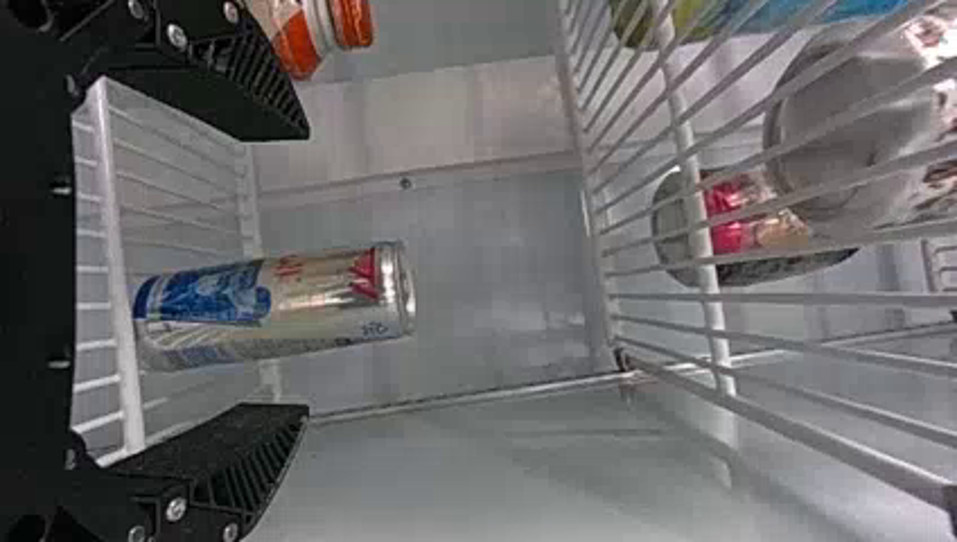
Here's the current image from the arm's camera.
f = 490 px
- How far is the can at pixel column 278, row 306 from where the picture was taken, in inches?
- Approximately 9.4 inches.
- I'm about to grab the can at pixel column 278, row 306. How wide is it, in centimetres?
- Approximately 4.9 centimetres.
